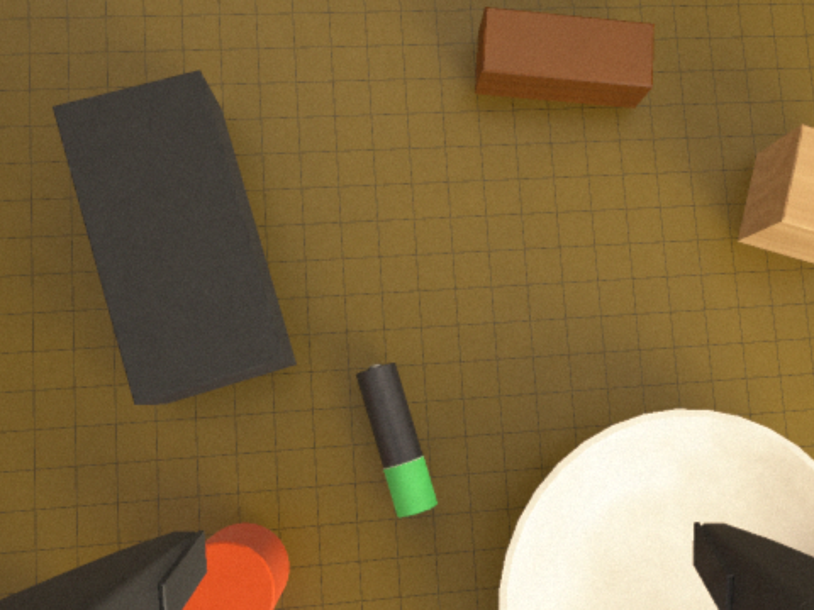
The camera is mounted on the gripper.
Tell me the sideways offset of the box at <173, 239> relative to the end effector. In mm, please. Approximately 114 mm left.
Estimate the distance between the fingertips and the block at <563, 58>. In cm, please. approx 29.6 cm
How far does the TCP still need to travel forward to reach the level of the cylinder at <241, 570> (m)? Approx. 0.183 m.
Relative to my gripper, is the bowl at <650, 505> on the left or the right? For the bowl at <650, 505>, it's right.
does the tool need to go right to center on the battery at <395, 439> Nope.
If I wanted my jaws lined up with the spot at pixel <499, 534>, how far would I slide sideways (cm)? 1.6 cm right or so.
